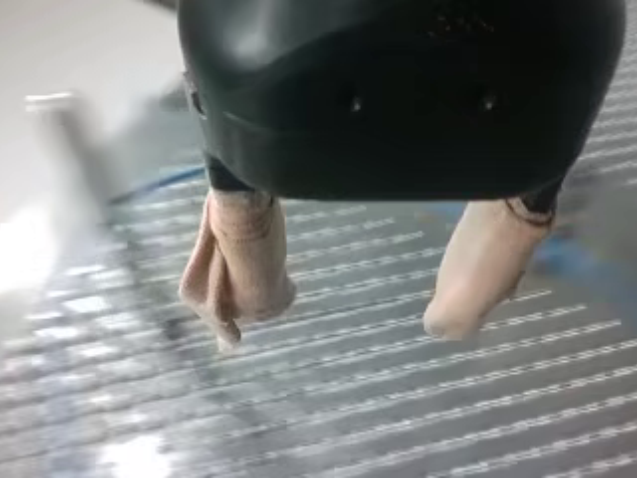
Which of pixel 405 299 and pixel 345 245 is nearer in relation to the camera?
pixel 405 299

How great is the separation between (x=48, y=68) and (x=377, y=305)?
1.029ft

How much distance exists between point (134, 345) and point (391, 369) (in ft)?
0.449

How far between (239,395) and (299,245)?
4.00 inches

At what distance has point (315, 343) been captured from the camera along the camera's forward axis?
327 mm

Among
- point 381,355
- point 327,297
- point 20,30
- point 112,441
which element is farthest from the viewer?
point 20,30

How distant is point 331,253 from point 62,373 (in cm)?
16.0

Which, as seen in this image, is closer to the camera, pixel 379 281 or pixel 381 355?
pixel 381 355

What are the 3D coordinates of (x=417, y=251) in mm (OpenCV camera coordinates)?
(60, 8, 368)

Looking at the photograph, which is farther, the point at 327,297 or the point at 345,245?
the point at 345,245

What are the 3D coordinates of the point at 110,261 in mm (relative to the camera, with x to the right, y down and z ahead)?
(-121, 13, 355)

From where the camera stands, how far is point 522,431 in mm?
301

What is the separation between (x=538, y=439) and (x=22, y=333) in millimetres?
272

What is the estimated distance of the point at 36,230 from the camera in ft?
1.202

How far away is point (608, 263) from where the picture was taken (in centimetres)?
36.9

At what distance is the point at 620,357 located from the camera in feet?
1.079

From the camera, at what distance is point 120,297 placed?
0.340 meters

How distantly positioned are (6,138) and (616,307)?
15.87 inches

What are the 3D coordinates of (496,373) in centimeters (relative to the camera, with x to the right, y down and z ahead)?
(9.5, 7.2, 32.0)

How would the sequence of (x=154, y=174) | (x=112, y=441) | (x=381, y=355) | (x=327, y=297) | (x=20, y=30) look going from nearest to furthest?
(x=112, y=441), (x=381, y=355), (x=327, y=297), (x=154, y=174), (x=20, y=30)

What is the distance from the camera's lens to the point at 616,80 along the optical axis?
48.8 cm

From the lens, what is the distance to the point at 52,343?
0.321 meters

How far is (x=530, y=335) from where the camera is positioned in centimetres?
33.6
